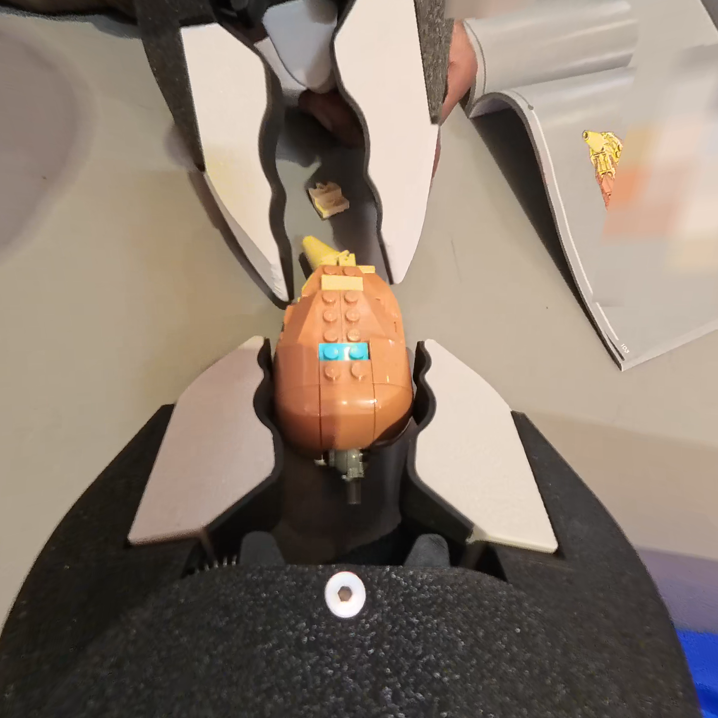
Tell me the distance from the viewpoint to the spot at [199, 554].
[A] 381 millimetres
[B] 111 millimetres
[C] 205 millimetres
[D] 60 millimetres
=> [D] 60 millimetres
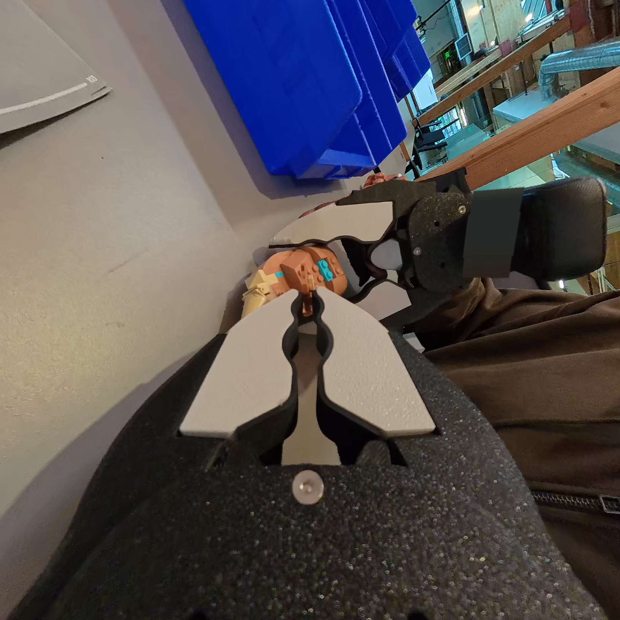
Tell me the distance from the viewpoint to the spot at [357, 43].
[A] 327 millimetres
[B] 655 millimetres
[C] 164 millimetres
[D] 1311 millimetres
=> [A] 327 millimetres
